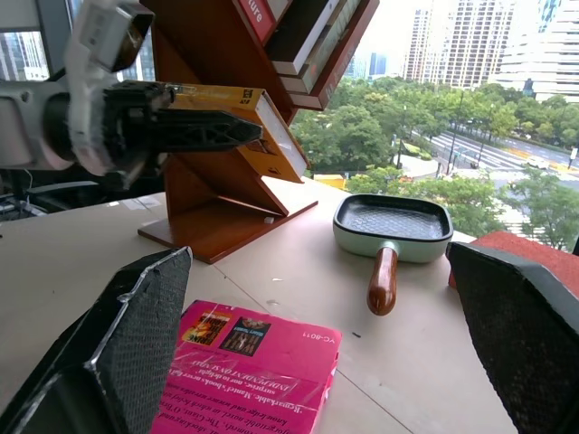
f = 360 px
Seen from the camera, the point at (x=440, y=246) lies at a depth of 445 mm.
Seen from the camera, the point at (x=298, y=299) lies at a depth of 382 mm.
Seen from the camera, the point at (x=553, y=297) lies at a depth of 65 mm.
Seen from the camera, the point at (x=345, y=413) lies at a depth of 252 mm.
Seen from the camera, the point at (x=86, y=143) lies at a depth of 225 mm.
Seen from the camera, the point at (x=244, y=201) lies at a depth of 625 mm.
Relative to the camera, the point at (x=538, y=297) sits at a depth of 66 mm.
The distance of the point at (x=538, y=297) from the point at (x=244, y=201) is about 573 mm.
